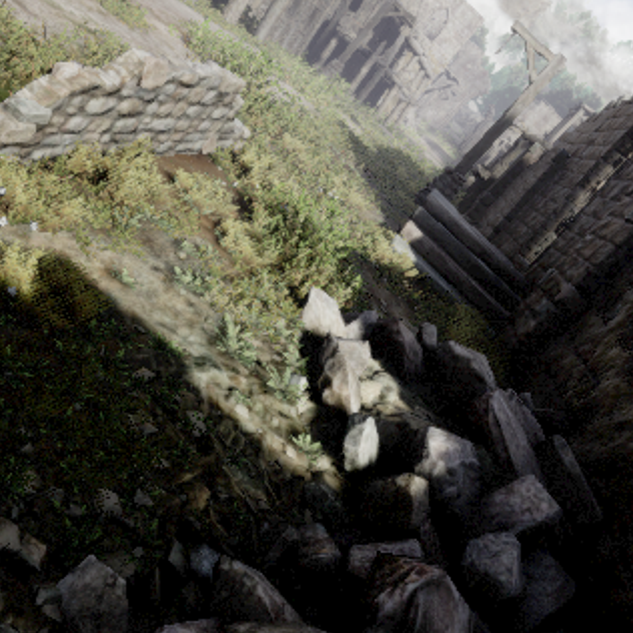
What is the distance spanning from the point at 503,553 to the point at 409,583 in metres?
1.00

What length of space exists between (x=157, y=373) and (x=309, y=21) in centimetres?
2642

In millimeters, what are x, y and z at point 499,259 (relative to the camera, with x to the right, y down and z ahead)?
(3289, -1051, 11070)

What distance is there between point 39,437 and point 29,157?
2.29 metres

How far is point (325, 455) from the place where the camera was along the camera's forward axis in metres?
4.28

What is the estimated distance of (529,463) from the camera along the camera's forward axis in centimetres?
469

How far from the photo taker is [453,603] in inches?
120

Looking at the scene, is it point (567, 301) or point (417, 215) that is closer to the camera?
point (567, 301)

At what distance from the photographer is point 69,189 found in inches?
178

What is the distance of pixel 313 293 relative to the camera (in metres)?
5.36

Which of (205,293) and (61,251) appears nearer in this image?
(61,251)

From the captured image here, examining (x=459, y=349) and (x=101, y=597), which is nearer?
(x=101, y=597)

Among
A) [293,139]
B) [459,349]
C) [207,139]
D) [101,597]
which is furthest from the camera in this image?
[293,139]

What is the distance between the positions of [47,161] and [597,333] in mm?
5744

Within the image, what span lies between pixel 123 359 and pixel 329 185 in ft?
20.2

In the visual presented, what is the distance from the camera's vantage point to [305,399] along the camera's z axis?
454 cm

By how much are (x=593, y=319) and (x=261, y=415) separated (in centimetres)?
486

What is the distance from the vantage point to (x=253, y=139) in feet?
28.6

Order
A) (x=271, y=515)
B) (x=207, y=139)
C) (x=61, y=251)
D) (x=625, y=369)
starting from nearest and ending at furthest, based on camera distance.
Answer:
(x=271, y=515)
(x=61, y=251)
(x=625, y=369)
(x=207, y=139)

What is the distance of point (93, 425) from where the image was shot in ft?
10.5

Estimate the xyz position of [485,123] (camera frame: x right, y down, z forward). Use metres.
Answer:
(20.81, -23.79, 74.40)

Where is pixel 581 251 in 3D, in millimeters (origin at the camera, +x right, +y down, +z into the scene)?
(3750, -937, 8624)

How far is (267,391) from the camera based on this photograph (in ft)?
14.6
